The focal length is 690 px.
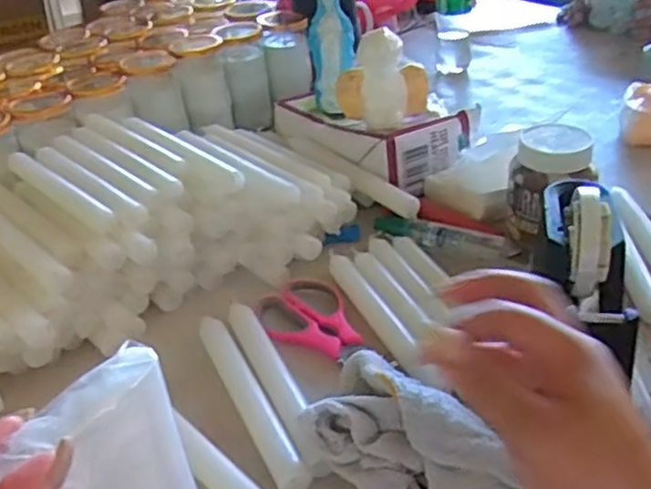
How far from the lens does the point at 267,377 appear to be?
1.769 feet

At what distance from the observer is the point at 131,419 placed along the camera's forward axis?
276 mm

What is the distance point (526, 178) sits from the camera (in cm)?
65.4

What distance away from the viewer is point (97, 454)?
10.46 inches

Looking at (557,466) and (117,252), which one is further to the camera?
(117,252)

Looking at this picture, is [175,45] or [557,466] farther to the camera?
[175,45]

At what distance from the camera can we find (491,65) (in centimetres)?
110.1

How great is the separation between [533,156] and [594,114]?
1.010 feet

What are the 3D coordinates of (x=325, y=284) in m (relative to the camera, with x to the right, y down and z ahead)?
(0.000, 0.037, 0.650)

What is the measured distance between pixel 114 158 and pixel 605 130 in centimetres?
58.7

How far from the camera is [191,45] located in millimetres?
934

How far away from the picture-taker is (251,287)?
0.652 m

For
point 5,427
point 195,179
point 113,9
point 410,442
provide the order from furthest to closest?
point 113,9, point 195,179, point 410,442, point 5,427

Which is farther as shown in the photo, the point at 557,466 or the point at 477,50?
the point at 477,50

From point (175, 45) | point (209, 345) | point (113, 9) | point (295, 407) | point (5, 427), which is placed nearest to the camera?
point (5, 427)

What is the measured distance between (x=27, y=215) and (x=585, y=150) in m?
0.519

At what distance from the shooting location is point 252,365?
55.1 cm

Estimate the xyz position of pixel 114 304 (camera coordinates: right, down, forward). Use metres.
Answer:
(-0.181, 0.051, 0.595)

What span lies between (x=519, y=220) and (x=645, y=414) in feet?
0.760

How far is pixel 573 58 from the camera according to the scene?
1111mm

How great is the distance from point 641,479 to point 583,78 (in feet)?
2.794

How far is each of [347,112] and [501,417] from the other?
55.8 centimetres

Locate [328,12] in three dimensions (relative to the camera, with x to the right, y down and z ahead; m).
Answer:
(0.004, -0.281, 0.841)
